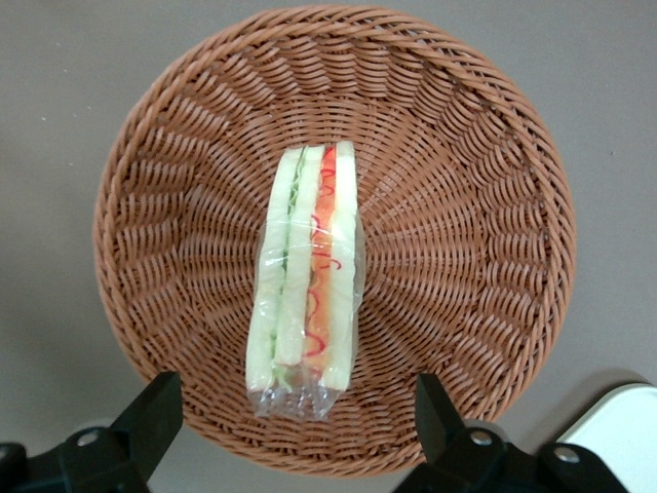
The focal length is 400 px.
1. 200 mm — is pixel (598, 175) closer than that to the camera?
No
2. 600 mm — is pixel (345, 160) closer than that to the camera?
Yes
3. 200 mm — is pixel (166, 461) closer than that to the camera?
No
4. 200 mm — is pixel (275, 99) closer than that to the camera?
No
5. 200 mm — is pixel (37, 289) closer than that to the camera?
No
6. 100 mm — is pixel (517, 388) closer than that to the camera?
No
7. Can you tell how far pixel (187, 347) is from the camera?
Pixel (187, 347) sits about 288 mm away.
